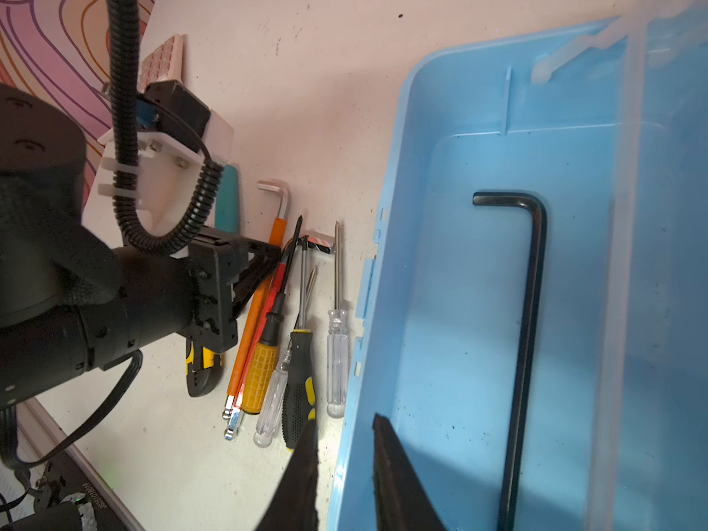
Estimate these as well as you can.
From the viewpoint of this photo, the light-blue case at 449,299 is 21.2 centimetres away.
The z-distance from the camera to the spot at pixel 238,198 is 31.6 centimetres.
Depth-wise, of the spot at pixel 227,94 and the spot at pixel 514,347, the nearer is the spot at pixel 514,347.
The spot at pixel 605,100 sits 17.7 centimetres from the camera.
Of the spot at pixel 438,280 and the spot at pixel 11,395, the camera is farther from the spot at pixel 438,280.
